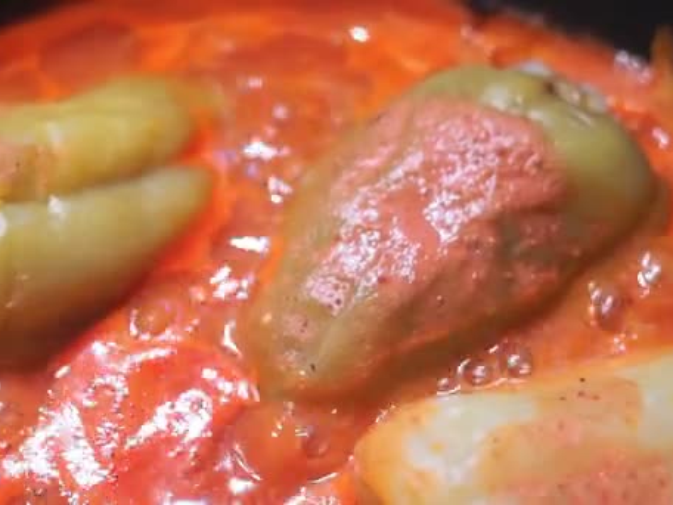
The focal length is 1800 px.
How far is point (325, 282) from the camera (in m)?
0.364
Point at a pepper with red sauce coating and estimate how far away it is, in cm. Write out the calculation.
Pixel: (442, 226)
Endpoints: (250, 350), (610, 117)
Size in the image = √((610 - 250)² + (350 - 117)²) = 429 px
Physical size ≈ 8.8 cm
Distance = focal length · physical size / size in the image = 1800 · 8.8 / 429 = 36.9 cm
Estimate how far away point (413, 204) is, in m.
0.367
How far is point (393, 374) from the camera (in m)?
0.363
